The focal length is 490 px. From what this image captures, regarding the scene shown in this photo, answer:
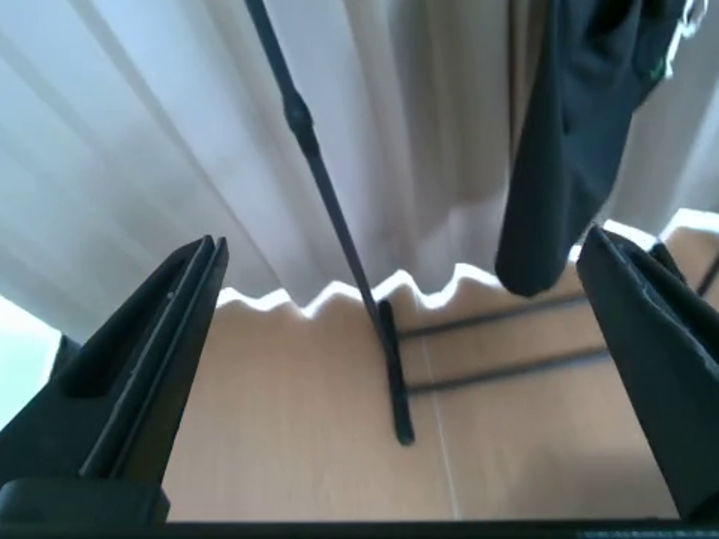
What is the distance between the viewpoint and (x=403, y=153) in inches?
39.73

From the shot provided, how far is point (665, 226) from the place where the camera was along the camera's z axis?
1.30m

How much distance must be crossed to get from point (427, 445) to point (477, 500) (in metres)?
0.17

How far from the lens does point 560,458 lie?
113.7cm

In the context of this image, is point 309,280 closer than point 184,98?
No

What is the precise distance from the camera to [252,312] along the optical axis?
1.62 meters

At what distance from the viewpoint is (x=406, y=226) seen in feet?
3.99

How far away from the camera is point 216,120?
93.1 cm

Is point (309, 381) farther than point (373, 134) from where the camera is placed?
Yes

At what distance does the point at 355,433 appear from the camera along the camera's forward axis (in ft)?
4.24

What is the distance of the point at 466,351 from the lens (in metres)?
1.38

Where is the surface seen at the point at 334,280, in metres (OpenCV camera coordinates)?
(-0.071, 0.033, 1.415)

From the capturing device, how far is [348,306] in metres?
1.55

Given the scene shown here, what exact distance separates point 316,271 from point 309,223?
20.9cm

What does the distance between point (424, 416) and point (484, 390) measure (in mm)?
174

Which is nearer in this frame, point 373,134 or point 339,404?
point 373,134

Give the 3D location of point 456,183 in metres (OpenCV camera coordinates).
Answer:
(0.225, -0.201, 1.137)

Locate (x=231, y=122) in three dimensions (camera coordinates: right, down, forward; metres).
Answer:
(-0.243, -0.281, 0.932)

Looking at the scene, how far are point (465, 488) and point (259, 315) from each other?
0.82 metres

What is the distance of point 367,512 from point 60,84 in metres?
1.10

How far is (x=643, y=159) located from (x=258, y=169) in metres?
0.89
